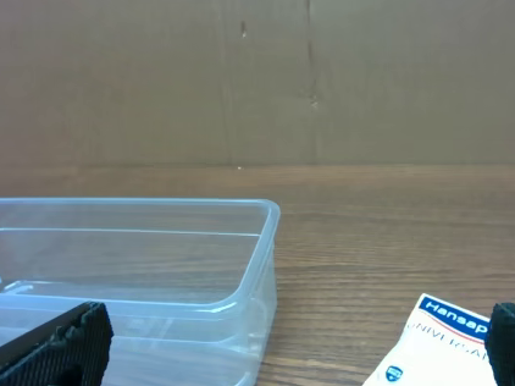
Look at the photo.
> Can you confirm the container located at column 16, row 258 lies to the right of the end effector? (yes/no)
No
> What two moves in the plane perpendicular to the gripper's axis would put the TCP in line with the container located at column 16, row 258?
Left 28.9cm, then down 17.3cm
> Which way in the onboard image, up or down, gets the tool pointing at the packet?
down
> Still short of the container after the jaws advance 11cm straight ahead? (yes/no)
Yes
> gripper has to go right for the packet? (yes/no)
Yes
